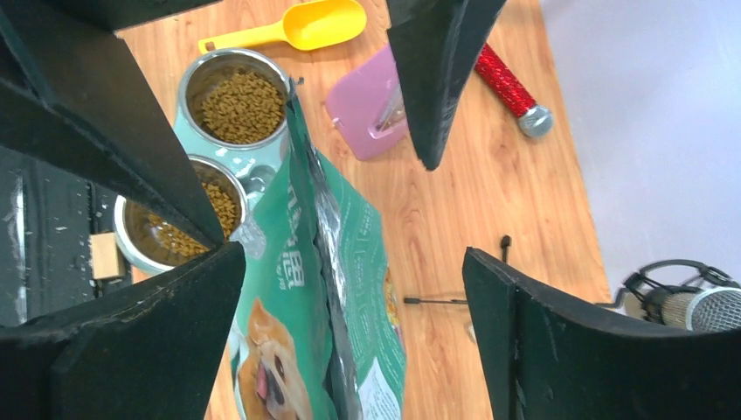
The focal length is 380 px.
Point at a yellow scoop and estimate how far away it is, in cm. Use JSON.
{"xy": [320, 24], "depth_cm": 53.2}
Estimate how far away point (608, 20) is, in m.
0.584
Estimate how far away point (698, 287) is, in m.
0.338
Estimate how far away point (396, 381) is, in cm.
28.8
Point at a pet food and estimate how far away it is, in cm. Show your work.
Location: (243, 105)
Endpoints: (214, 89), (273, 131)
Apparent size = sqrt((273 - 214)^2 + (131 - 89)^2) = 72 px
Actual size ≈ 9.3 cm
Distance = focal length * actual size / apparent size = 380 * 9.3 / 72 = 49.1 cm
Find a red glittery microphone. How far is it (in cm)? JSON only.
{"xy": [533, 115], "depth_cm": 59.8}
